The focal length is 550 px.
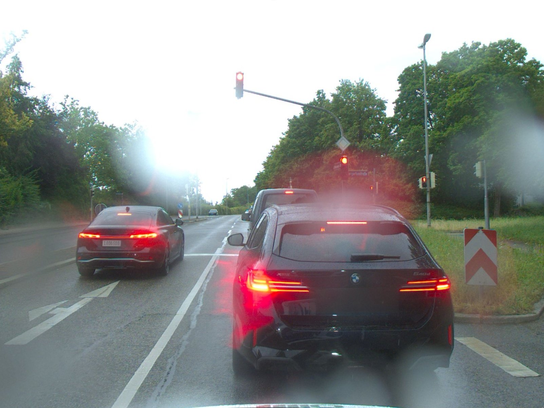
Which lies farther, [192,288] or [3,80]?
[3,80]

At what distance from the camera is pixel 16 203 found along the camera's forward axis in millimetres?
33787

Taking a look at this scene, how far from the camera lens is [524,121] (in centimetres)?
1865

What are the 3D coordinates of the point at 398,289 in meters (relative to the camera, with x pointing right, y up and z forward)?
(0.96, -0.62, 4.17)

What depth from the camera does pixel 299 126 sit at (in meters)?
68.2

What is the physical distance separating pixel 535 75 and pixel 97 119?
55.0 metres

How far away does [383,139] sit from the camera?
2109 inches

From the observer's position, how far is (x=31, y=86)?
3804 cm

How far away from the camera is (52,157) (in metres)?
41.5

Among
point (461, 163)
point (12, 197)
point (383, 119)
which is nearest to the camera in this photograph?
point (12, 197)

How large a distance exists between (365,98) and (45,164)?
116 feet

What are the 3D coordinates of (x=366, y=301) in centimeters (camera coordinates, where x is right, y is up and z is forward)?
(72, -70, 416)

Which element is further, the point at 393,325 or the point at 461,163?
the point at 461,163

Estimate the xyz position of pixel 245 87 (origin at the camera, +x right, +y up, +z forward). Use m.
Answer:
(-0.94, 3.91, 19.25)

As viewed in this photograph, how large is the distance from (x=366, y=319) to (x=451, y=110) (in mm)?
43015

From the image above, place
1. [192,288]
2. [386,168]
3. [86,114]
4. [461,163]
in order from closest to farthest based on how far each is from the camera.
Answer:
[192,288], [461,163], [386,168], [86,114]

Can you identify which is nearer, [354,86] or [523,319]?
[523,319]

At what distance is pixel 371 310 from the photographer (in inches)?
163

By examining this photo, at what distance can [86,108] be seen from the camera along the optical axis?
72.9m

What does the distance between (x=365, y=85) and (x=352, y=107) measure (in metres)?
2.96

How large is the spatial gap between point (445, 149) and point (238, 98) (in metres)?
37.3

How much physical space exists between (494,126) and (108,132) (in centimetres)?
5893

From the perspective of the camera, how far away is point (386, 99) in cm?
6185
